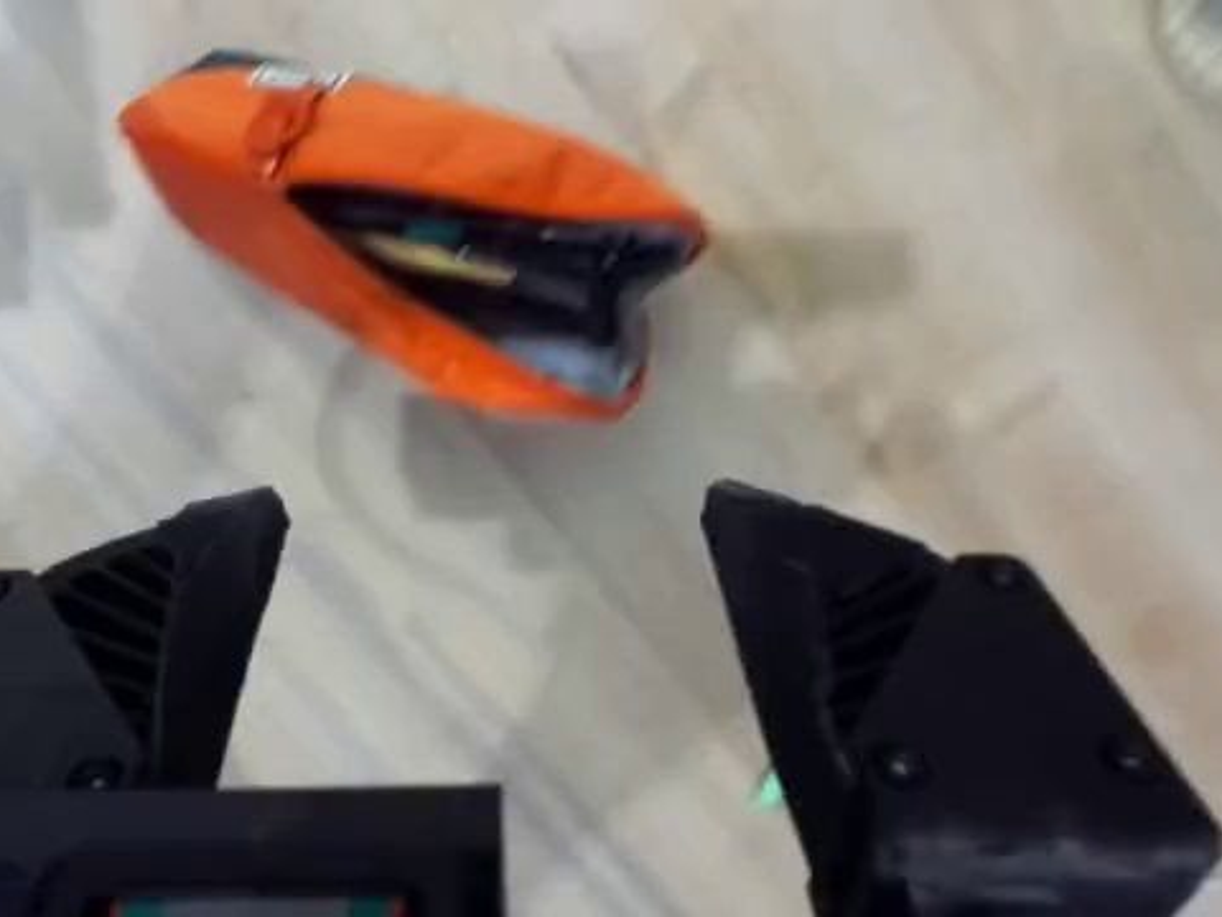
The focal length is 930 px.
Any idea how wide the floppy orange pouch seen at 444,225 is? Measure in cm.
Around 10 cm, I'd say.
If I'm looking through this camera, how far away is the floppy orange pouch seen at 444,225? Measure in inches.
Somewhere near 15 in.
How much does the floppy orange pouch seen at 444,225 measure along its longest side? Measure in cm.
About 22 cm, I think.
